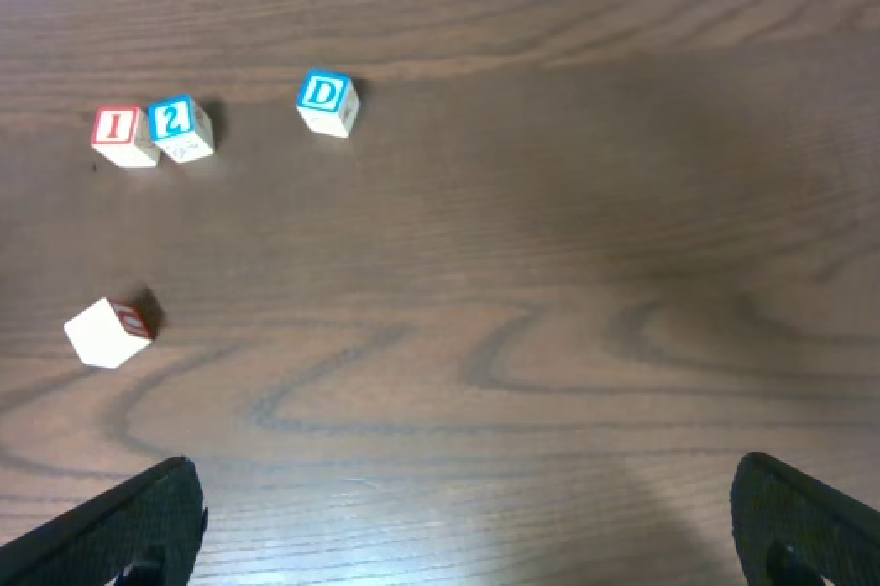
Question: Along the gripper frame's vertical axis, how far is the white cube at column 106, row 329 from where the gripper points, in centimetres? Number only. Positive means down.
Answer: 8.6

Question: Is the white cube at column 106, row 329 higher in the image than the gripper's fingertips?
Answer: yes

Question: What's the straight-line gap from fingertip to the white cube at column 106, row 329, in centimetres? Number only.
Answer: 32.6

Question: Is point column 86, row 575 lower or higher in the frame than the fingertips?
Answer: lower

